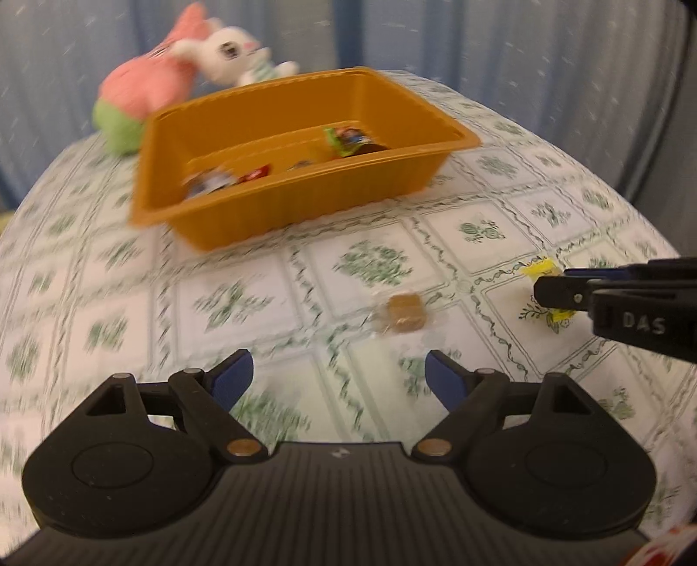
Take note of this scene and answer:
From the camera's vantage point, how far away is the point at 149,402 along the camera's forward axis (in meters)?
0.08

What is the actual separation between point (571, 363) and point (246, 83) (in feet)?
1.60

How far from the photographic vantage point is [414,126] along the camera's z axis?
0.29 metres

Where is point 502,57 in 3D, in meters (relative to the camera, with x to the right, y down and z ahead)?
(0.426, -0.573, 0.632)

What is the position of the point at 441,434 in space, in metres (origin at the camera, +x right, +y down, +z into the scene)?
(0.023, 0.036, 0.064)

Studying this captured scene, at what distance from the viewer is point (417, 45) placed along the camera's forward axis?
62.2 centimetres

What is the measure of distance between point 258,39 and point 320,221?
626 millimetres

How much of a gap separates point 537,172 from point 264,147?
0.32 metres

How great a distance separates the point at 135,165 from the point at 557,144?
4.008 feet

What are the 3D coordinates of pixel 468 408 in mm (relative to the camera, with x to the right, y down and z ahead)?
(33, 34, 74)

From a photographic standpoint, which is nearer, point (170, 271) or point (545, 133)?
point (170, 271)

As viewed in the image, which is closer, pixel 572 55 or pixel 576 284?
pixel 576 284

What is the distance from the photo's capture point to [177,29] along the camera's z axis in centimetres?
33.1

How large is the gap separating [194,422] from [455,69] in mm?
922

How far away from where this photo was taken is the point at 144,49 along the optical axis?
0.56m

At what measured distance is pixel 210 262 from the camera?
0.23 meters

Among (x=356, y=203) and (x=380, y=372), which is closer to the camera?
(x=380, y=372)

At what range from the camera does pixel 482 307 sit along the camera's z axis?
0.20 metres

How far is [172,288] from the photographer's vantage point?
0.21 metres

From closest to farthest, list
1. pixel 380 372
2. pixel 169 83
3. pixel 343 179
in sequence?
pixel 380 372 → pixel 343 179 → pixel 169 83

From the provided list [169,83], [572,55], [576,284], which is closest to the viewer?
[576,284]

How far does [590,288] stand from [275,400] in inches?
6.70

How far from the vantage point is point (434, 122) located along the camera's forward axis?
0.27 m
